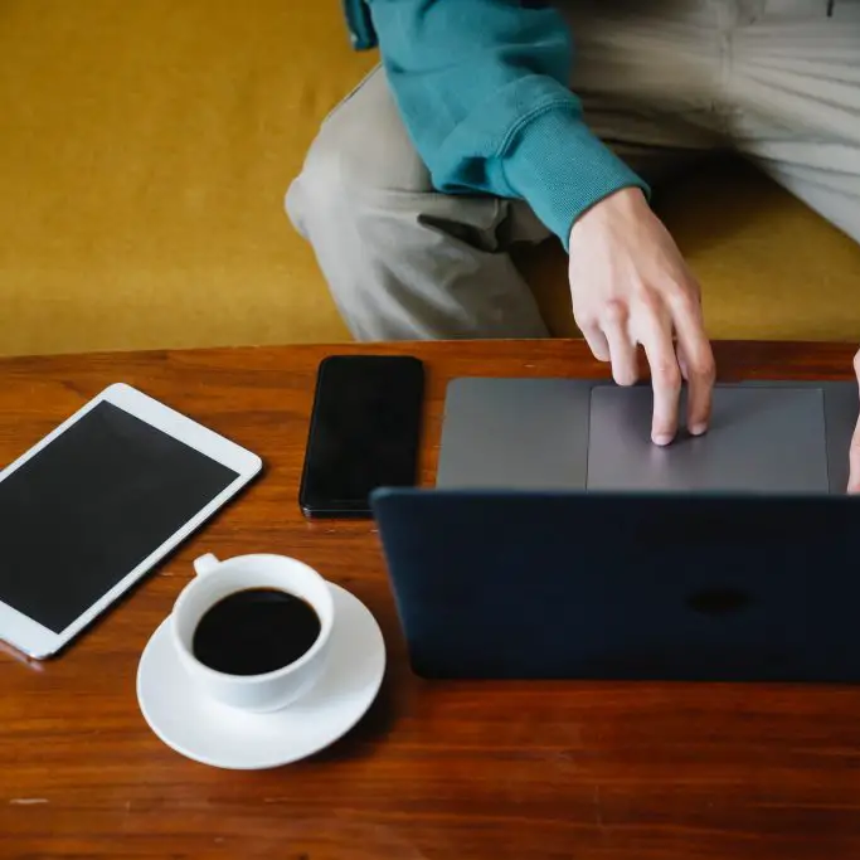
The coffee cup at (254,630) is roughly 8cm across.
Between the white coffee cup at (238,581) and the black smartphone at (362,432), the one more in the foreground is the white coffee cup.
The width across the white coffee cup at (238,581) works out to 8cm.
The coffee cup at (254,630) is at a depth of 96cm.
